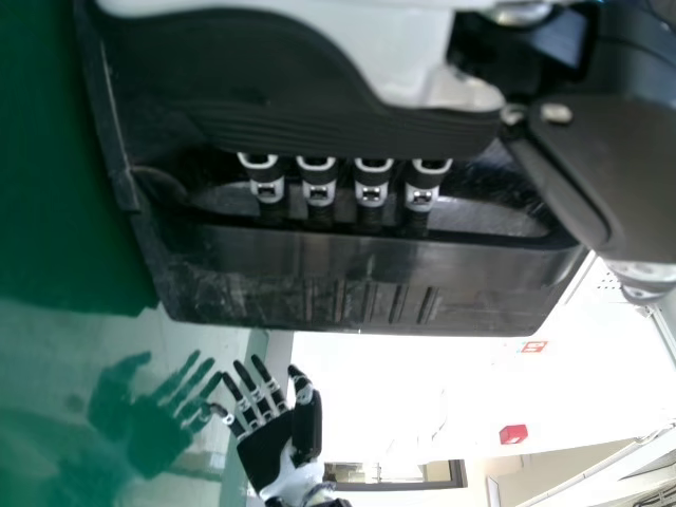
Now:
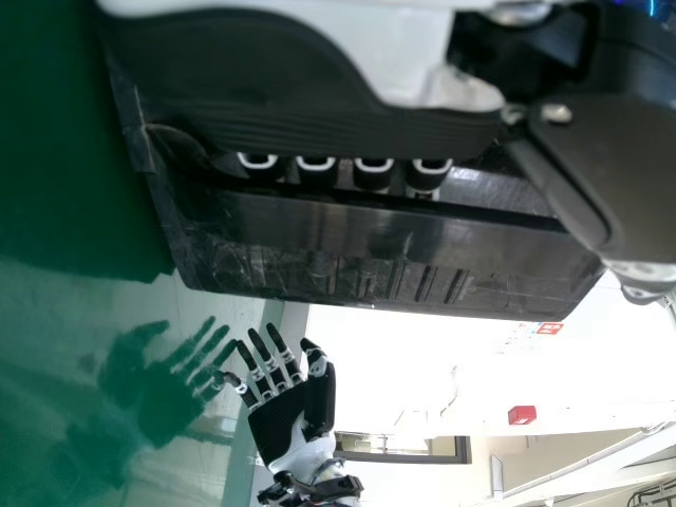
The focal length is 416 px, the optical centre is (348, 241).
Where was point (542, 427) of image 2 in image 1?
[534, 445]
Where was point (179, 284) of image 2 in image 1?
[163, 317]
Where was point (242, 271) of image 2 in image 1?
[223, 303]
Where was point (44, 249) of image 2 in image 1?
[34, 287]
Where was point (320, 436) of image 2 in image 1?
[309, 462]
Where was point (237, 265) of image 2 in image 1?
[217, 297]
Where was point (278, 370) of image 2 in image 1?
[264, 400]
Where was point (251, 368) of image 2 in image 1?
[238, 398]
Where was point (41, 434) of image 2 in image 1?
[35, 466]
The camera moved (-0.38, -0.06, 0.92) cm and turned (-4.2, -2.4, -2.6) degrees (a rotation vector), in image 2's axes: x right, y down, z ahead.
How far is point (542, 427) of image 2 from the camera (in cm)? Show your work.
Same point in image 1: (534, 445)
Lens distortion: too large to triangulate
Depth ≈ 123.6 cm
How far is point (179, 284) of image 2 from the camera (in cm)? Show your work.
Same point in image 1: (163, 317)
Lens distortion: too large to triangulate
Depth ≈ 27.2 cm
